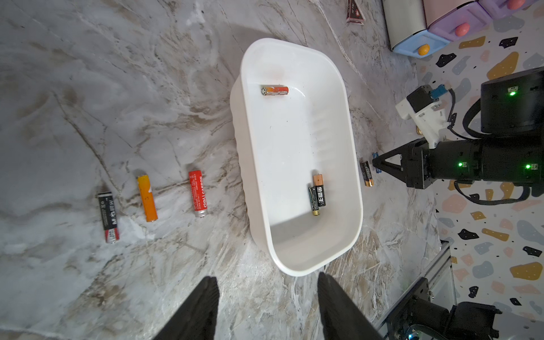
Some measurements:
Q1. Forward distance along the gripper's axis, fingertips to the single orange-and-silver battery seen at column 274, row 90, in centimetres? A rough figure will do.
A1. 23 centimetres

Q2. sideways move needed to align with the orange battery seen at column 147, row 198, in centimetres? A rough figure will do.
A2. left by 12 centimetres

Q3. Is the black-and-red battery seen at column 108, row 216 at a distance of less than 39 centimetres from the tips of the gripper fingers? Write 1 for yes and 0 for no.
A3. 1

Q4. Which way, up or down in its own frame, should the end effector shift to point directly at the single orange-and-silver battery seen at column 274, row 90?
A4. up

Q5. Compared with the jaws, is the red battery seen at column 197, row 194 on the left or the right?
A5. left

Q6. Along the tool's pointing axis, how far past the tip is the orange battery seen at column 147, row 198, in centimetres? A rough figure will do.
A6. 10 centimetres

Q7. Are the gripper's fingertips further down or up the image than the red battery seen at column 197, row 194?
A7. down

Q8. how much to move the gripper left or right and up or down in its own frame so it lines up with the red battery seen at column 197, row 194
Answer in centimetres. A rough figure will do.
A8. left by 8 centimetres / down by 2 centimetres

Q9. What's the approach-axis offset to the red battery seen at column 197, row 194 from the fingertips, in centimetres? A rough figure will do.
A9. 12 centimetres

